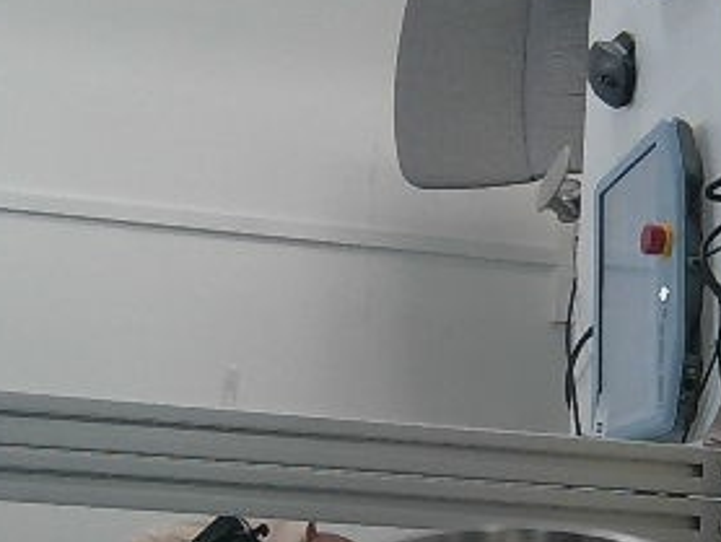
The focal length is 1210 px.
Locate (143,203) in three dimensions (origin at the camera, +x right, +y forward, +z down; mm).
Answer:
(-475, 2716, -146)

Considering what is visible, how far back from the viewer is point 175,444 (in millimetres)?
682

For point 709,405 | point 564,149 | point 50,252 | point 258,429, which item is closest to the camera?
point 258,429

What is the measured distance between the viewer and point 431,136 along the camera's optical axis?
233.8 centimetres

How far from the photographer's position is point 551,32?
2389 mm

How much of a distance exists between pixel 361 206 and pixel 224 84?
1.354ft

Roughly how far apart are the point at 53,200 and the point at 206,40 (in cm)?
50.6

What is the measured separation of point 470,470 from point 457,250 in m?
2.093

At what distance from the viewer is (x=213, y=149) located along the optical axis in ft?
9.070

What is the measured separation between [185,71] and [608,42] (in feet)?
5.159

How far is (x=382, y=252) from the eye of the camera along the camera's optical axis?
2.765m

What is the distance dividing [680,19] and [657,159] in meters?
0.162

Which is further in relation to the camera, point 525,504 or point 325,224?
point 325,224

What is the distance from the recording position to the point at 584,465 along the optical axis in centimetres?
70.7

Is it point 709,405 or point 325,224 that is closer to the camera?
point 709,405

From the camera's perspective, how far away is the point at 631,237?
120.4cm

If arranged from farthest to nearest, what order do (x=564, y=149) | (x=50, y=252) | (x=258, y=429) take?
(x=50, y=252) > (x=564, y=149) > (x=258, y=429)

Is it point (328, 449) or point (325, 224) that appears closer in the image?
point (328, 449)

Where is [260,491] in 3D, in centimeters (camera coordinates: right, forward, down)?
(-5.7, 68.4, 12.6)

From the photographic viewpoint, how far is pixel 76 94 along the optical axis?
108.46 inches

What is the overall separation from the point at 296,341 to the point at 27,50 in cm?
87.2

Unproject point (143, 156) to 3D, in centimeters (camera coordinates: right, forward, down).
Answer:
(-47.8, 274.0, -24.9)

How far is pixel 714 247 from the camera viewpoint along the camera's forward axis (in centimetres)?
104.1
